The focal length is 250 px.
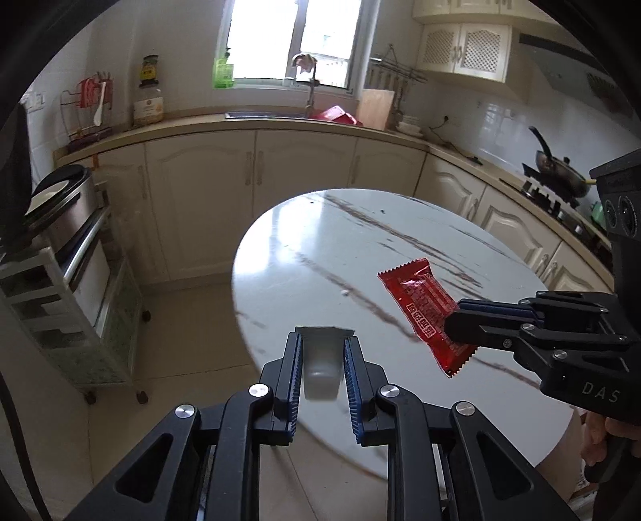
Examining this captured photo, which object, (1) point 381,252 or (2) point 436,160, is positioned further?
(2) point 436,160

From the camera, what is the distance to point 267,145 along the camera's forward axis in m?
0.82

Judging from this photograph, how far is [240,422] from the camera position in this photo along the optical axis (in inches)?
2.49

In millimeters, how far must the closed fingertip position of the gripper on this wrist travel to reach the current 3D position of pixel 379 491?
145

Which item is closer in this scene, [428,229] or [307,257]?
[307,257]

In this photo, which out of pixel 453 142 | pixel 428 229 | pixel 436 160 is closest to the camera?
pixel 428 229

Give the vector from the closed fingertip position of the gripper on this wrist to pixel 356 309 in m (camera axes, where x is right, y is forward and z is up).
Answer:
(0.041, 0.149, 0.000)

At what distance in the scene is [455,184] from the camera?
1.01 meters

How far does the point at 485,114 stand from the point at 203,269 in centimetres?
196.0

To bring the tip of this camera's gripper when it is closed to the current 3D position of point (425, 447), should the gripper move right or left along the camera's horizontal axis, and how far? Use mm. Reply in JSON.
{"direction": "right", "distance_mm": 28}

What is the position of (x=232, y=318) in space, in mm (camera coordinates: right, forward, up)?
(-403, 1124, -184)

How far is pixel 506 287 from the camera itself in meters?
0.37

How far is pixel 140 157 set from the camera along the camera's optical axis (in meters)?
0.67

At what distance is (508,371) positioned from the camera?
238 mm

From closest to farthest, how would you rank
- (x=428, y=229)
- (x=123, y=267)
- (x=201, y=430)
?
(x=201, y=430) → (x=428, y=229) → (x=123, y=267)

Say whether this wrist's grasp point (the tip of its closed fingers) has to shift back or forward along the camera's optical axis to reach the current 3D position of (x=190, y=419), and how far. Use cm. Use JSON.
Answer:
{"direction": "back", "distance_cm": 6.9}

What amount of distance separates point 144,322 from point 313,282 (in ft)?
3.64

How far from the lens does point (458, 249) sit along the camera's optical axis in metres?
0.43

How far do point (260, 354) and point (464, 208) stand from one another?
1.11m

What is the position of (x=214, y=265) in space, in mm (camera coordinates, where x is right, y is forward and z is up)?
(-496, 1138, 62)

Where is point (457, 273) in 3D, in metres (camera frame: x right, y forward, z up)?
(0.222, 0.370, 0.008)

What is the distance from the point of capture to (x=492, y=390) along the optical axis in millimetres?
219

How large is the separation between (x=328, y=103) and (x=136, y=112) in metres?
1.06

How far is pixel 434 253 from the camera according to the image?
0.40 meters

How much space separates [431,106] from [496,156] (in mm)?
582

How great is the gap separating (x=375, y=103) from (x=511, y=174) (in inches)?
35.87
